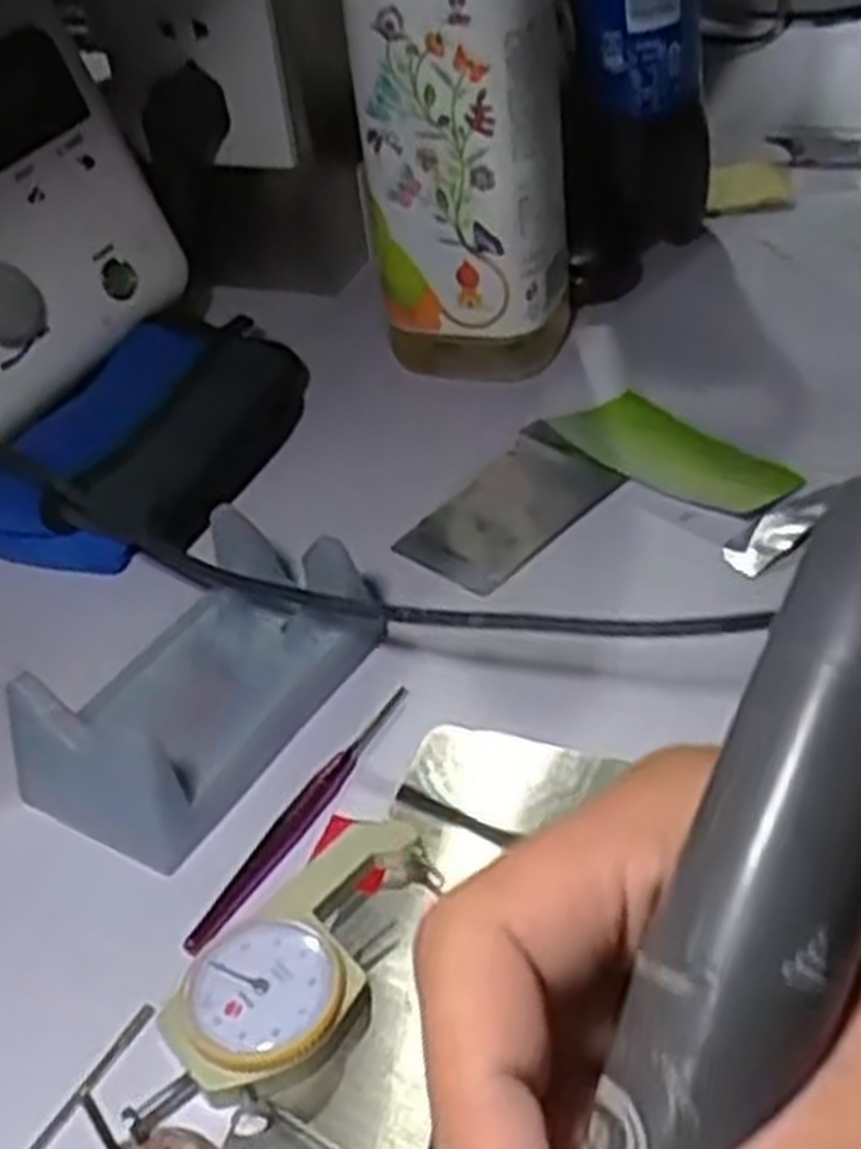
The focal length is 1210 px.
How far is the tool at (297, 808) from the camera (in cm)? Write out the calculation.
Opposite edges: (406, 690), (186, 951)
Physical size across the line of sight: about 9.4 cm
Apparent size = sqrt((406 - 186)^2 + (951 - 690)^2) = 341 px
Depth = focal length * physical size / apparent size = 1210 * 9.4 / 341 = 33.4 cm
